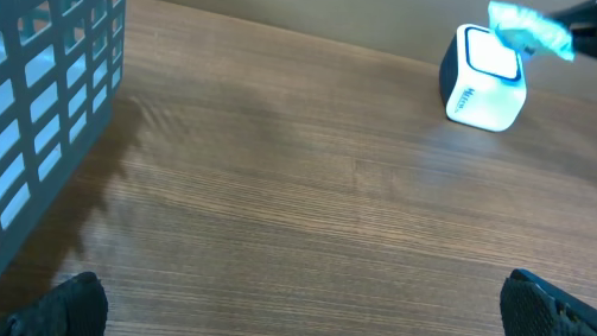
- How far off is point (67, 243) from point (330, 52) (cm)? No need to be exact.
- 42 centimeters
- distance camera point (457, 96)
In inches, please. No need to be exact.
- 18 inches
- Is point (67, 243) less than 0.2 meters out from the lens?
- no
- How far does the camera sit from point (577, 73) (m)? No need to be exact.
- 0.60 meters
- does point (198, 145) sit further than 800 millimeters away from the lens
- no
